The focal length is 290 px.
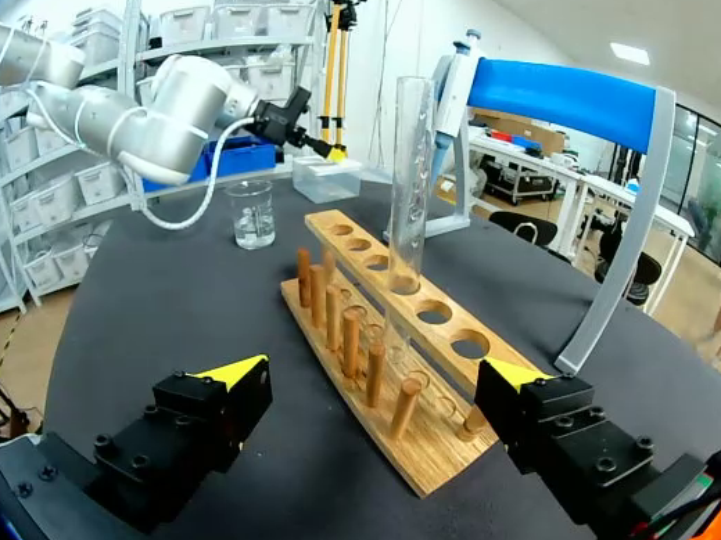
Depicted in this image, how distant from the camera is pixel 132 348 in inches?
8.64

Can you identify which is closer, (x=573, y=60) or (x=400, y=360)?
(x=400, y=360)

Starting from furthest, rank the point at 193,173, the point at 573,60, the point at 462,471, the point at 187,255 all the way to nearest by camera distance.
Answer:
1. the point at 573,60
2. the point at 193,173
3. the point at 187,255
4. the point at 462,471

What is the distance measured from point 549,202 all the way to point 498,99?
3787 millimetres

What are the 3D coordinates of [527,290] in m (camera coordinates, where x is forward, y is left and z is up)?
(0.324, -0.208, -0.027)

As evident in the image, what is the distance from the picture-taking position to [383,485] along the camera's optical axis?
0.148 m

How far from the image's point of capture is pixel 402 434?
0.527 ft

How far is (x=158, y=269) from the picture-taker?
0.335 m

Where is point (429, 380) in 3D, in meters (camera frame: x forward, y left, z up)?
(0.205, -0.051, -0.083)

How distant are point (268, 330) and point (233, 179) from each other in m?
1.579

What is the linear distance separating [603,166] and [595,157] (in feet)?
0.819

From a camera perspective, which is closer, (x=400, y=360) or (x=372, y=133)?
(x=400, y=360)

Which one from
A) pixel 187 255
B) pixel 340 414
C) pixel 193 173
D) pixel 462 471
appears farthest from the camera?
pixel 193 173

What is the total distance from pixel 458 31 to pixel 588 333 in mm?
3440

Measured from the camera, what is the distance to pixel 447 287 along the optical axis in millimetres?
330

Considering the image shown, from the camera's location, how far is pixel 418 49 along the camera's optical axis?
219.1cm

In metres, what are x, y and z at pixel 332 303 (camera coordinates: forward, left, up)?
(0.201, 0.020, -0.023)

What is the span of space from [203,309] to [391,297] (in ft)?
0.710

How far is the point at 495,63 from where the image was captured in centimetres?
24.7

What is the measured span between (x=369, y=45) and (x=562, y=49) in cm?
407.2

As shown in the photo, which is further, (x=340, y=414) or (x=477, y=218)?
(x=477, y=218)

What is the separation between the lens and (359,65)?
205.7cm

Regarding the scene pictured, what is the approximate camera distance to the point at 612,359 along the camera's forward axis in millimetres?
215
